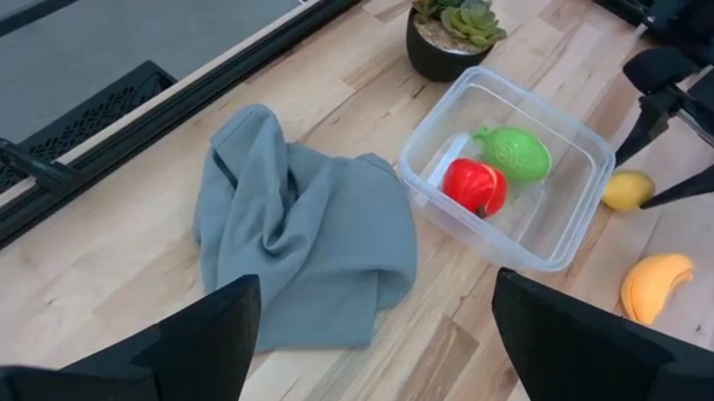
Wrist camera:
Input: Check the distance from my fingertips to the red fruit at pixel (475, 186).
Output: roughly 27.4 cm
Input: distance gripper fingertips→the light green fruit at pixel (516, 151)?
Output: roughly 34.1 cm
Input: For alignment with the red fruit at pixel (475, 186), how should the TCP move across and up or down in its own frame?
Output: 11.3 cm to the right, then 3.5 cm down
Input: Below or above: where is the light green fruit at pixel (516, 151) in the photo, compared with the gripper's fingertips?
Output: above
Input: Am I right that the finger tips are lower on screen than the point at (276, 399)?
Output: no
